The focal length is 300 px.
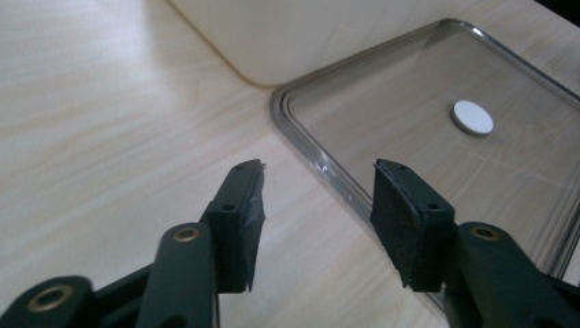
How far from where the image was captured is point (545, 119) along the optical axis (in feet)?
0.918

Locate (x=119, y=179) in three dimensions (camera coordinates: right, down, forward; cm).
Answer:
(-8.7, 0.8, 15.2)

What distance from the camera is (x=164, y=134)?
17.3cm

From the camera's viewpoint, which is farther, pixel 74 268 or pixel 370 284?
pixel 370 284

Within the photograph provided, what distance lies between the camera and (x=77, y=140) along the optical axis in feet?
0.520

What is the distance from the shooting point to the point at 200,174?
16.4 cm

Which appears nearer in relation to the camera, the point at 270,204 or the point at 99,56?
the point at 270,204

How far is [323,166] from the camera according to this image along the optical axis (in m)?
0.187

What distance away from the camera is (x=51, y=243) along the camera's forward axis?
0.424 ft

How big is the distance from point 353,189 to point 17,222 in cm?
16.9

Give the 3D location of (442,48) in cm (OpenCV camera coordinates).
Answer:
(16.1, -12.0, 30.8)

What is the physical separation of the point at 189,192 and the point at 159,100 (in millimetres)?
68

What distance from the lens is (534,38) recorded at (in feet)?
1.256

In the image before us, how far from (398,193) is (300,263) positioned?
8.4 centimetres

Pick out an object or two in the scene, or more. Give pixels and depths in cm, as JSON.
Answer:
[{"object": "disc", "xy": [471, 115], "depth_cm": 24.3}]

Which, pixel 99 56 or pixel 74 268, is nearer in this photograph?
pixel 74 268

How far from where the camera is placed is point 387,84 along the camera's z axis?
25.0cm
